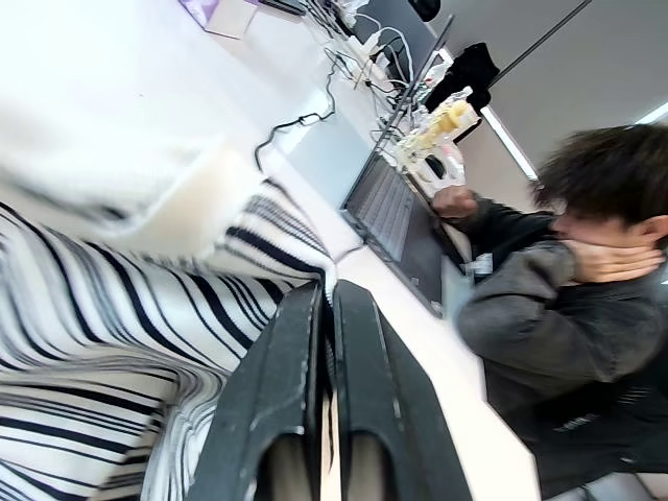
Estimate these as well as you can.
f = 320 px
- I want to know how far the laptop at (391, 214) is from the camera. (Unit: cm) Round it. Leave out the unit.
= 57
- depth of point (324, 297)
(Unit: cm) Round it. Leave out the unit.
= 8
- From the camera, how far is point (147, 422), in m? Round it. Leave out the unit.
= 0.14
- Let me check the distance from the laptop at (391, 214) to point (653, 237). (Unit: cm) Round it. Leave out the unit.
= 41
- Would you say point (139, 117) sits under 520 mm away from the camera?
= Yes
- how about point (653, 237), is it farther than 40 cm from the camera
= Yes
